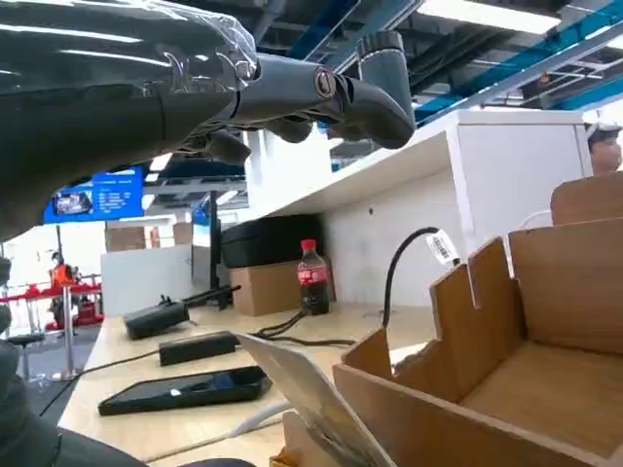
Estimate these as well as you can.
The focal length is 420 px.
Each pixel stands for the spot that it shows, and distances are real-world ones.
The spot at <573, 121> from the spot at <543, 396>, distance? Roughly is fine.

approximately 17 inches

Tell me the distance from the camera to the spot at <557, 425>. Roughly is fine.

approximately 5 inches

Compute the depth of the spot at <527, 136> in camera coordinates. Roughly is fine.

approximately 18 inches

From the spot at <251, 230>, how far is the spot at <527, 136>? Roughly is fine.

approximately 26 inches

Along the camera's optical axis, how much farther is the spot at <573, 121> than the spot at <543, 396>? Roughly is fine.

approximately 13 inches

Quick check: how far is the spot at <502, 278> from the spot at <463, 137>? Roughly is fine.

approximately 10 inches

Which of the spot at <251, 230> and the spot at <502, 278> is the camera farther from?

the spot at <251, 230>

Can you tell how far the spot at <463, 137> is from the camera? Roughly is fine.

approximately 17 inches

